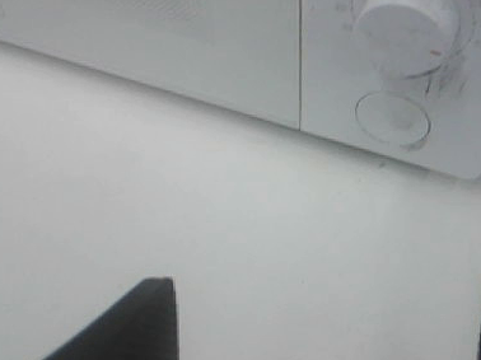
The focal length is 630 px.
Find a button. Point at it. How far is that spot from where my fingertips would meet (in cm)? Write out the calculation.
Where the fingertips would meet: pixel (330, 324), depth ≈ 12.0 cm
Button: pixel (392, 117), depth ≈ 29.6 cm
Forward = object depth − fingertip depth = 29.6 − 12.0 = 17.6 cm
Right of the fingertips ≈ 2.9 cm
Down from the fingertips ≈ -5.1 cm
Distance = √(forward² + right² + down²) = √(17.6² + 2.9² + (-5.1)²) = 18.6 cm
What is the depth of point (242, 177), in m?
0.328
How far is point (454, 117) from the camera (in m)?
0.282
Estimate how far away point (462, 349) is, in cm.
27.8
